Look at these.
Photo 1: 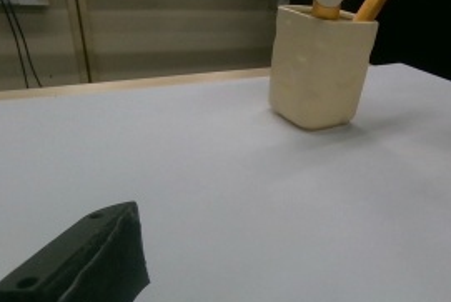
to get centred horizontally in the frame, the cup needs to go left.
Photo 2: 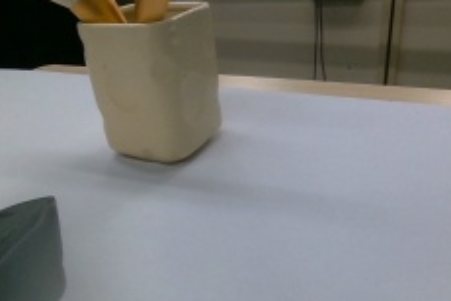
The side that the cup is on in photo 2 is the left.
